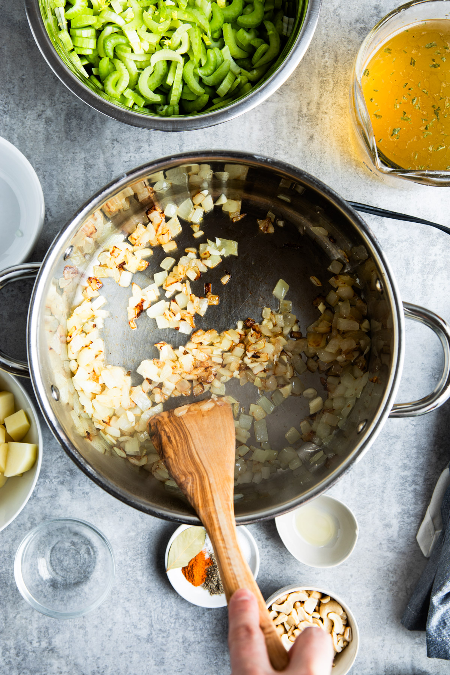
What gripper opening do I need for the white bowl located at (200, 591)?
0.084 meters
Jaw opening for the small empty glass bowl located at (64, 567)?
0.093 meters
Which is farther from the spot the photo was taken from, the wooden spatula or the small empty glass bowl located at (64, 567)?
the small empty glass bowl
